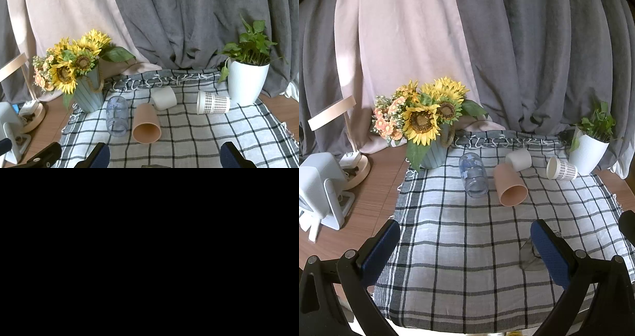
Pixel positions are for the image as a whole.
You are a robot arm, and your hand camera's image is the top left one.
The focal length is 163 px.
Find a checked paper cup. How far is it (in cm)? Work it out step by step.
Pixel: (212, 102)
Endpoints: (213, 92), (213, 113)
Size in pixels = 113 - 92 = 21 px
Physical size ≈ 6.0 cm
Distance = focal length · physical size / size in pixels = 163 · 6.0 / 21 = 46.6 cm
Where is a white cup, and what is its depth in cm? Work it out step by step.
Pixel: (164, 98)
Endpoints: (152, 101), (174, 93)
Size in pixels = √((174 - 152)² + (101 - 93)²) = 23 px
Physical size ≈ 7.1 cm
Distance = focal length · physical size / size in pixels = 163 · 7.1 / 23 = 50.3 cm
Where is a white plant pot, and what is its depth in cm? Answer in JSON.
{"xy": [246, 79], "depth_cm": 43.3}
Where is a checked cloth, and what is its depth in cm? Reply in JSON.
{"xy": [215, 135], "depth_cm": 41.9}
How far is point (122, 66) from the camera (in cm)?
64.6
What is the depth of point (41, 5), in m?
0.40
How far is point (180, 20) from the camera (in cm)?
52.4
